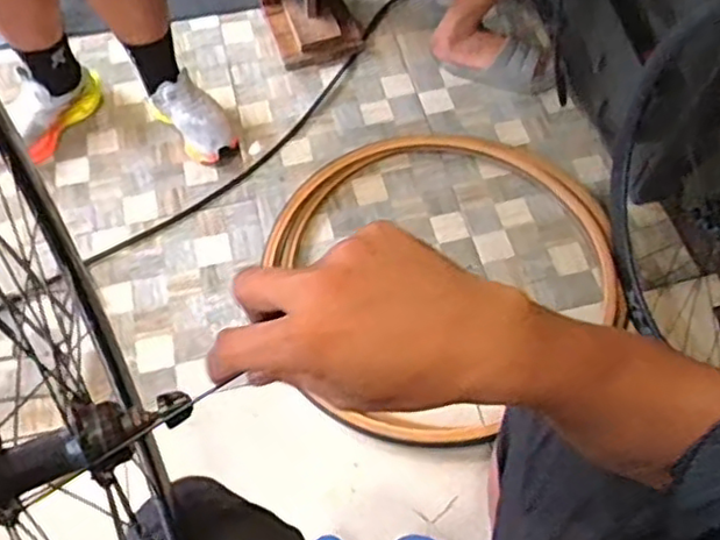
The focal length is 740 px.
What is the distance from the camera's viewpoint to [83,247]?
1.45 meters

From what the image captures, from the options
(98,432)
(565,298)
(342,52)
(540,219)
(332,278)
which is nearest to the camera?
(332,278)

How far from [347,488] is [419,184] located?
634 millimetres

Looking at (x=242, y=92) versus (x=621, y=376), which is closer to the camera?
(x=621, y=376)

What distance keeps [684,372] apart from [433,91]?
1.28 m

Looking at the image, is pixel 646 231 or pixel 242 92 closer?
pixel 646 231

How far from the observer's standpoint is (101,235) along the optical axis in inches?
57.56

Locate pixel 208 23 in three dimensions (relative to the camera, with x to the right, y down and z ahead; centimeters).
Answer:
(-35.5, -57.7, 174.1)

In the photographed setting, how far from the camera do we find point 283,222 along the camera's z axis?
1464 millimetres

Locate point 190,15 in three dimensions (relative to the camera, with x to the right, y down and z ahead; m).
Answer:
(-0.402, -0.602, 1.759)

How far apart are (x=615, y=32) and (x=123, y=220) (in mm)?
1006

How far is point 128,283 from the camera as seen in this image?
1391 millimetres

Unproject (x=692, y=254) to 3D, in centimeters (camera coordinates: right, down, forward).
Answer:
(63.5, -3.0, 138.8)

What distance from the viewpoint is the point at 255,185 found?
1.52m

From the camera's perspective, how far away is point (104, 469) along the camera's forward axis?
38.4cm

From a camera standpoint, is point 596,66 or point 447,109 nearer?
point 596,66

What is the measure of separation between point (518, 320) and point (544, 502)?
16.57 inches

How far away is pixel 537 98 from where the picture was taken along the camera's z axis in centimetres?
159.8

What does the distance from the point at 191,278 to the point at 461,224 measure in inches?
20.54

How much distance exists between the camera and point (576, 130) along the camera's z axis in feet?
5.12

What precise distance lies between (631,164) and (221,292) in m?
0.81

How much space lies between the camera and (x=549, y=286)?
1377 mm

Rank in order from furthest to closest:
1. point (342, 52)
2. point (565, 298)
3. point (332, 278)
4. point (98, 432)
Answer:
point (342, 52)
point (565, 298)
point (98, 432)
point (332, 278)
